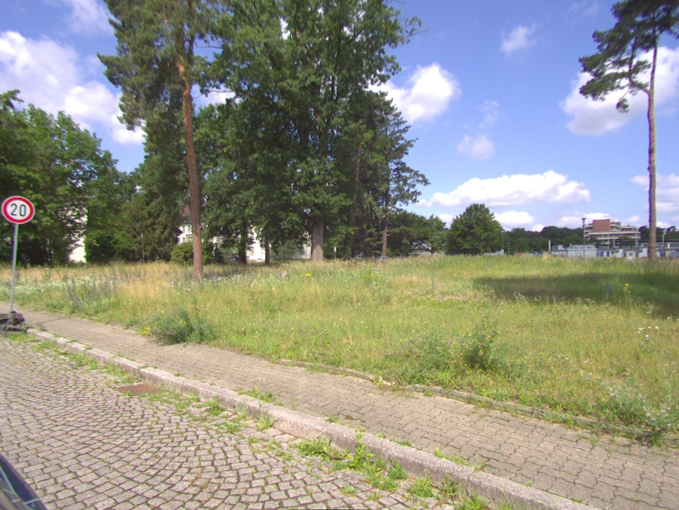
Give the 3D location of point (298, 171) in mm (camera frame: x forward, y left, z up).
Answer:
(36067, 3526, 6891)

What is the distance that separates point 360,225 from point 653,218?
2483cm

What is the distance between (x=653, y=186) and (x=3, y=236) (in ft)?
164

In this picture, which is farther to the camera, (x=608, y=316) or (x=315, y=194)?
(x=315, y=194)

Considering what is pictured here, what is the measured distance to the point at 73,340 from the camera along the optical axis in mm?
8151

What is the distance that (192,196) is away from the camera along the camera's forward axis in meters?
22.3

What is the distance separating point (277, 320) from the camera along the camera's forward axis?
9.69 metres

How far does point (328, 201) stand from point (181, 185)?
520 inches

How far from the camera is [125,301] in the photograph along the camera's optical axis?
10.7m

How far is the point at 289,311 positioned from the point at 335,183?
28798 mm

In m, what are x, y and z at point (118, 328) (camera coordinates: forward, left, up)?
(9.31, 4.90, -1.59)

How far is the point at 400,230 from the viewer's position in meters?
77.1

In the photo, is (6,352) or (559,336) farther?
(6,352)

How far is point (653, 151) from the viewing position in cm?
3315

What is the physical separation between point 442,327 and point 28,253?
139ft

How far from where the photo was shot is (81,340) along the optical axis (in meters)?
8.42

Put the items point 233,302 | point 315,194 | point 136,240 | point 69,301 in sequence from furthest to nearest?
1. point 136,240
2. point 315,194
3. point 69,301
4. point 233,302

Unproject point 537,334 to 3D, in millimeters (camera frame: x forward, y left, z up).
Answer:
(7170, -3318, -1295)

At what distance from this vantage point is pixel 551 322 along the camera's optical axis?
8290 mm

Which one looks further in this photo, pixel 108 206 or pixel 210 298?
pixel 108 206

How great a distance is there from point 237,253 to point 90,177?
2277 cm

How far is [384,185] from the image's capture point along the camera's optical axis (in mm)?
76941

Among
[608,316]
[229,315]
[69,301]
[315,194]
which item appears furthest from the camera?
[315,194]
